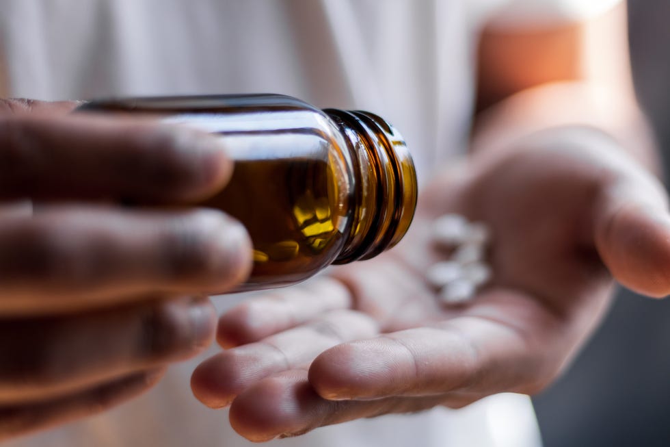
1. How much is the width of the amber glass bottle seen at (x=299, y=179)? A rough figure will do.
About 5 cm.
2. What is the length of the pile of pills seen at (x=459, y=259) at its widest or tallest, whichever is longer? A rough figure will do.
About 3 cm.
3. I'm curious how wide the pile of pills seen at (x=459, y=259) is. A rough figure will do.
About 2 cm.
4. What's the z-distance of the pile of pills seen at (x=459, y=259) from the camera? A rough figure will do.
About 34 cm.
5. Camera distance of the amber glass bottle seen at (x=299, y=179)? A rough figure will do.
About 22 cm.
